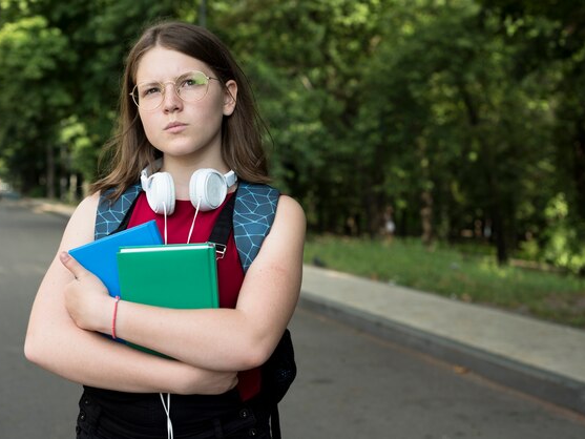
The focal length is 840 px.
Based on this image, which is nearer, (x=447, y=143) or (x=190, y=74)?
(x=190, y=74)

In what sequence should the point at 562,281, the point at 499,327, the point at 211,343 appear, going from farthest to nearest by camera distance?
the point at 562,281, the point at 499,327, the point at 211,343

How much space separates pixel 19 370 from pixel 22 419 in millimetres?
1510

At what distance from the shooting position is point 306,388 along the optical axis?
21.6ft

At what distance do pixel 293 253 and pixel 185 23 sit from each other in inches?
21.8

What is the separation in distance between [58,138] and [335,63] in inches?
519

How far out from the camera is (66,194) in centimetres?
5519

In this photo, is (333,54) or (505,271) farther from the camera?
(333,54)

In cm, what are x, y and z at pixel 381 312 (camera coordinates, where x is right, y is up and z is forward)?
(101, -105, 946)

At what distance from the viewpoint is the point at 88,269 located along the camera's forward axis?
1615mm

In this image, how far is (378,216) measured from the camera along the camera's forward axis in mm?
31939

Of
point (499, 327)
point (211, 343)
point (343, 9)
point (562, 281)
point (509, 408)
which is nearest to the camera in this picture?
point (211, 343)

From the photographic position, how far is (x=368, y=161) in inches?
1136

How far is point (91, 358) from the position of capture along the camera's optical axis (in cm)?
162

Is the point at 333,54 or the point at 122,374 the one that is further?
the point at 333,54

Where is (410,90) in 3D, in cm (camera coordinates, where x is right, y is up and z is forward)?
(348, 381, 2478)

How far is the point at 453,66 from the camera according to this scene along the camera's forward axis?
23.4 m

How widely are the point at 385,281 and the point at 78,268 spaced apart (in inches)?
456

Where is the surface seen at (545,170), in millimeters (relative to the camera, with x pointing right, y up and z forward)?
(8922, 1721, 29477)

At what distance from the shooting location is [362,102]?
27318mm

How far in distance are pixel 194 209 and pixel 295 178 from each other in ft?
97.9

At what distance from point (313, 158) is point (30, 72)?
7913 millimetres

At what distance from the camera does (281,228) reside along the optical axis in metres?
1.70
